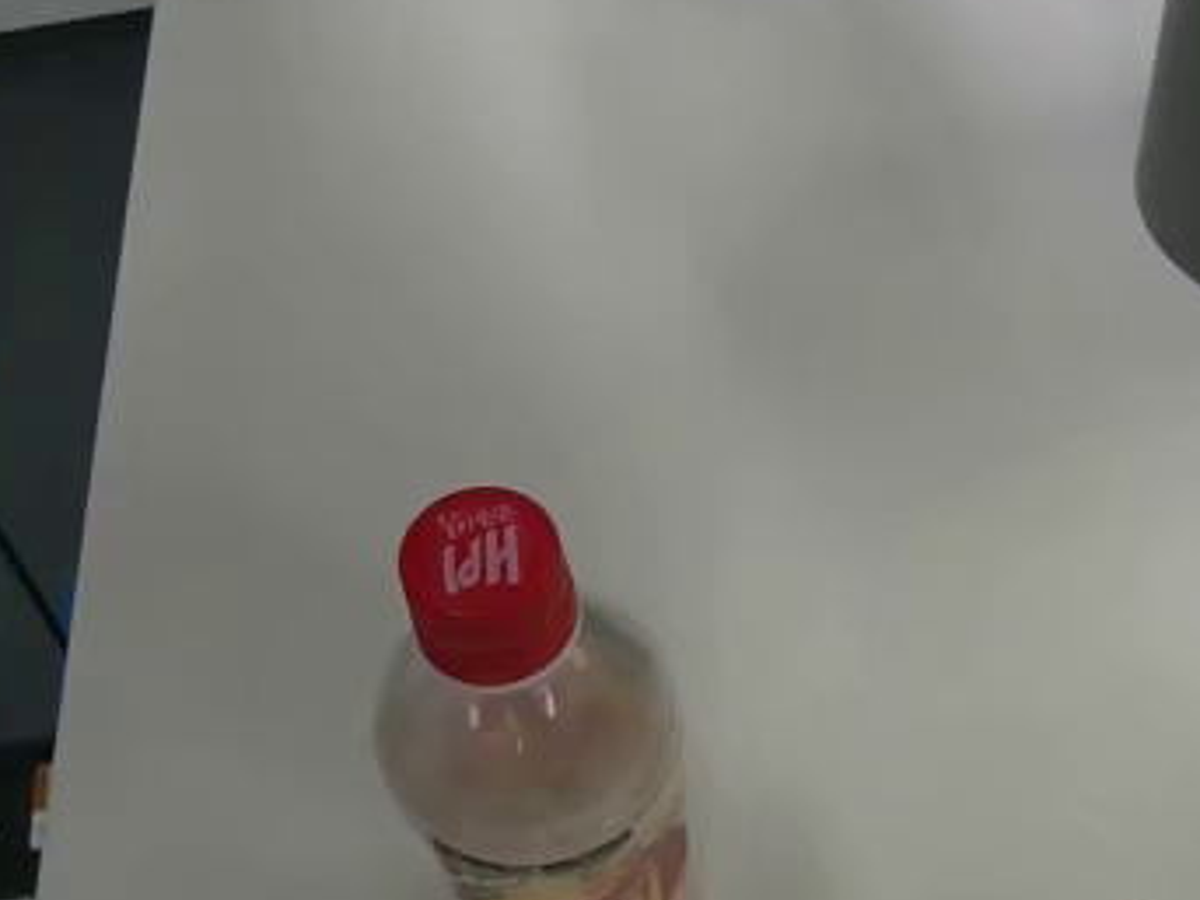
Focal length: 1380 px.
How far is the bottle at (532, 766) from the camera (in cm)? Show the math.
Actual size: about 6.1 cm
Edges: (414, 826), (674, 696)
Size in the image = sqrt((674 - 414)^2 + (826 - 696)^2) = 291 px
Distance = focal length * actual size / size in the image = 1380 * 6.1 / 291 = 28.9 cm
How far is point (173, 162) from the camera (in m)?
0.638
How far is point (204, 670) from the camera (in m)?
0.480
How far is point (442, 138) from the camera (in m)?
0.639
